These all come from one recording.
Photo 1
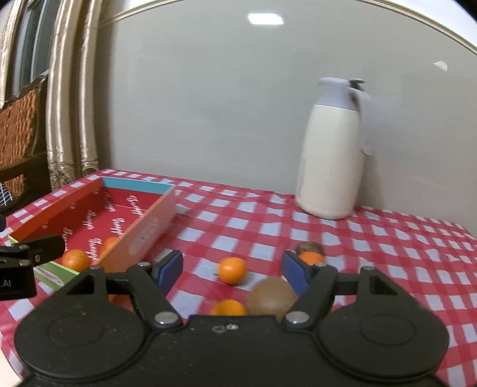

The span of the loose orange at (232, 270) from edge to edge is 1.3 in.
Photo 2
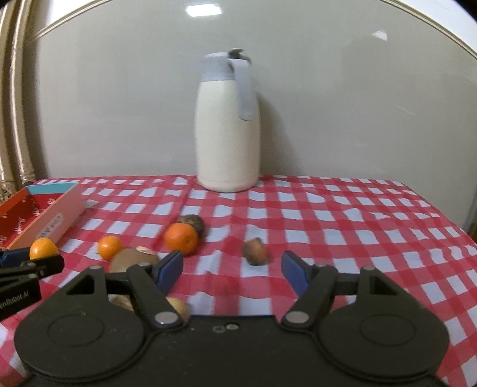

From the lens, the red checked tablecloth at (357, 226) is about 12.2 in away.
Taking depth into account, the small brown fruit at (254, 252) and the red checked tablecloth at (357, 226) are 7.5 in apart.
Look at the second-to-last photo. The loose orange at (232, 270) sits 9.2 in from the camera.
